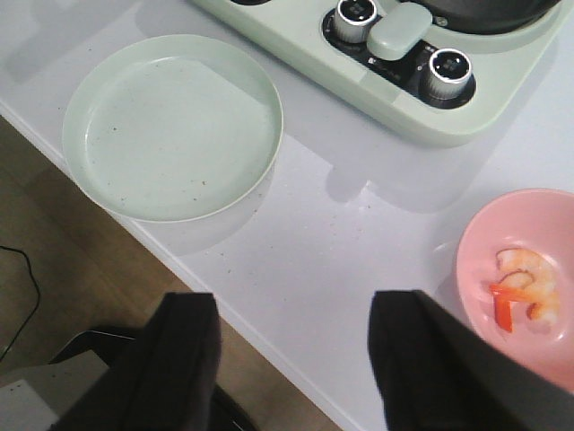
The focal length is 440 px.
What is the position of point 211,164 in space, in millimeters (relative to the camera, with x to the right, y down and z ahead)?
(-62, -34, 377)

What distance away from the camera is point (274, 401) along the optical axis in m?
1.048

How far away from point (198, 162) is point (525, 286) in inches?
10.77

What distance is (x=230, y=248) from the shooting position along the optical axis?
35.4cm

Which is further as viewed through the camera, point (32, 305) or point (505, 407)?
point (32, 305)

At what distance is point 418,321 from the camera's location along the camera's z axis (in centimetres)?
9.6

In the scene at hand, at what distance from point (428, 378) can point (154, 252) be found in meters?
0.305

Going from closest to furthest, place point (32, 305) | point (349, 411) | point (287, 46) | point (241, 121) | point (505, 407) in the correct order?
point (505, 407) < point (349, 411) < point (287, 46) < point (241, 121) < point (32, 305)

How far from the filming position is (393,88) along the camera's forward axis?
343 mm

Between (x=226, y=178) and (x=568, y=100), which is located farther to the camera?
(x=568, y=100)

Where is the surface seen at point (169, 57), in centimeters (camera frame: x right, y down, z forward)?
(-10.8, -13.8, 41.8)

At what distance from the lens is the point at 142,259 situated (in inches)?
46.14

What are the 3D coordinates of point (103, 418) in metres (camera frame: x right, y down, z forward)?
(-0.028, 0.034, 0.070)

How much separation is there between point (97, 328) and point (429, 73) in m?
1.032

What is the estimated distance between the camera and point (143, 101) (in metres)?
0.402

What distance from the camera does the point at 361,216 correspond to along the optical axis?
1.205 ft

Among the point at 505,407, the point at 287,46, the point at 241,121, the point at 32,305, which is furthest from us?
the point at 32,305

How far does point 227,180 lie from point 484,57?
230 millimetres

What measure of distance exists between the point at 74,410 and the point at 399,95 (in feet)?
1.043

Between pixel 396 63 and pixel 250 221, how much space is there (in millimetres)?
171

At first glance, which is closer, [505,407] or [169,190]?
[505,407]

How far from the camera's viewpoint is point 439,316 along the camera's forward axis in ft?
0.308

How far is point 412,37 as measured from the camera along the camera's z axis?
1.022 feet
